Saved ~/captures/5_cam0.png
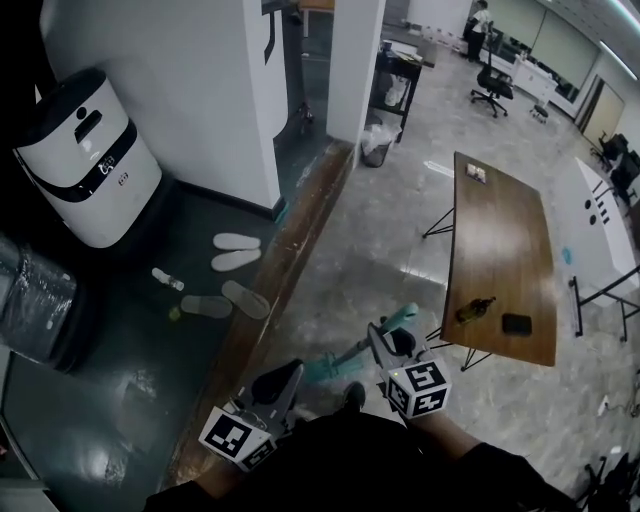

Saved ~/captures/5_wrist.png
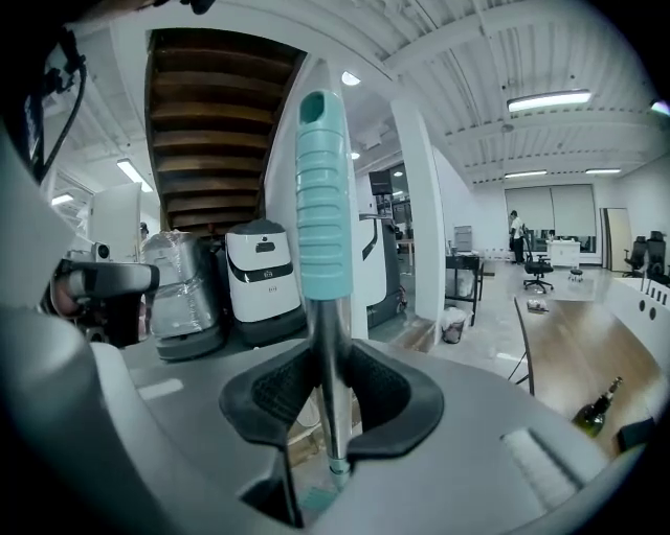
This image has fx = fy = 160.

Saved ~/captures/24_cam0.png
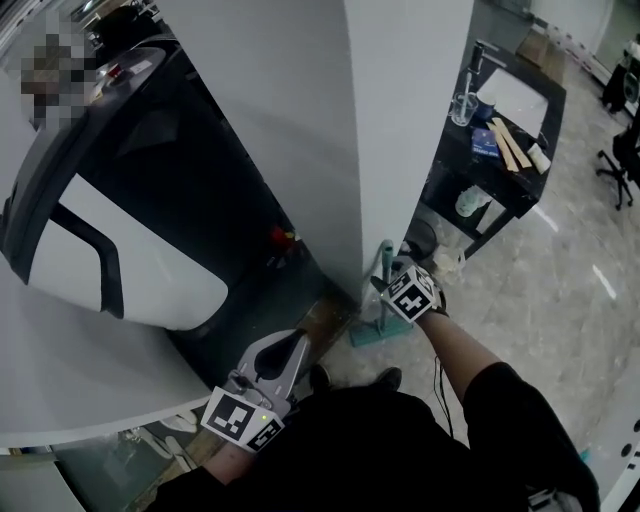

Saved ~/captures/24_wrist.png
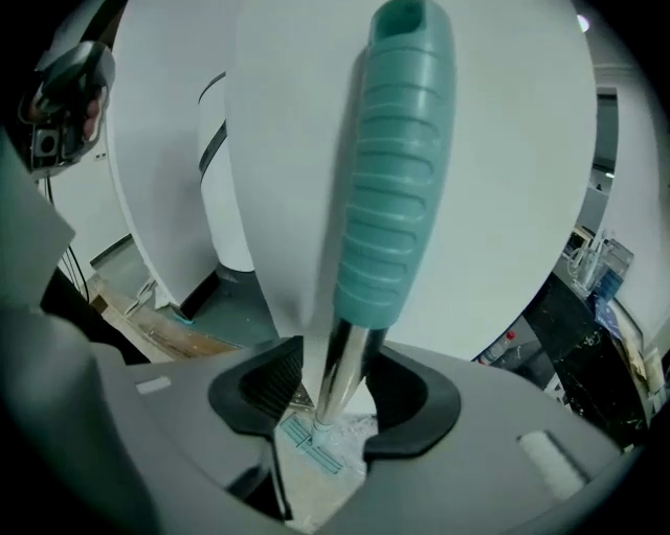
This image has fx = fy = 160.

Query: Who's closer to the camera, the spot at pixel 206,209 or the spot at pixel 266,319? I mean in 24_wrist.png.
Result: spot at pixel 206,209
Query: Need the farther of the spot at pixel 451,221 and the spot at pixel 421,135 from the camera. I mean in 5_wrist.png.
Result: spot at pixel 451,221
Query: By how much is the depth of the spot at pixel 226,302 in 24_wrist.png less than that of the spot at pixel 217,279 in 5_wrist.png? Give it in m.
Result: 0.76
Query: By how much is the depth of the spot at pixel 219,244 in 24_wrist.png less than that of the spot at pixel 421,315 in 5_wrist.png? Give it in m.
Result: 0.86
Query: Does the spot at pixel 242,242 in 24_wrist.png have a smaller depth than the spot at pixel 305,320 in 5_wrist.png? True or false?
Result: True
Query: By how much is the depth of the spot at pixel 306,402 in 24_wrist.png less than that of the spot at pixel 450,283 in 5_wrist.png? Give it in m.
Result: 1.65
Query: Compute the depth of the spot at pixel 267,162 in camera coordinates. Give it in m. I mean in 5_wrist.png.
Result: 1.56
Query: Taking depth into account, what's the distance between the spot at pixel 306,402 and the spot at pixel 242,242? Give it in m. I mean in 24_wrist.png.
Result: 0.65
